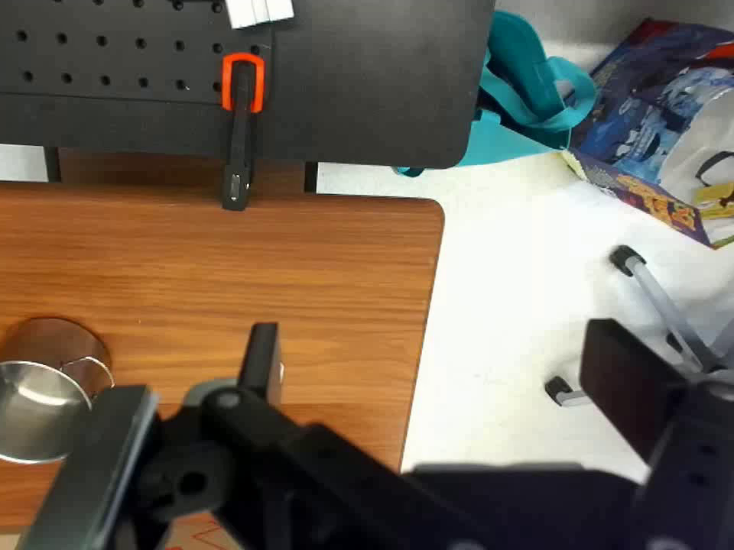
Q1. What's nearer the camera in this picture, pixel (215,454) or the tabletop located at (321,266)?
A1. pixel (215,454)

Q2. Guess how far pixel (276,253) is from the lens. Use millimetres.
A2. 442

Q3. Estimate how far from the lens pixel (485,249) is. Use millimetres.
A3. 1296

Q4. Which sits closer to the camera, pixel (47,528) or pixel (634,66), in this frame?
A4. pixel (47,528)

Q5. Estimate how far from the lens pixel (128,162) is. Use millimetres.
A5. 461

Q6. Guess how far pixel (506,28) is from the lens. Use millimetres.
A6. 834

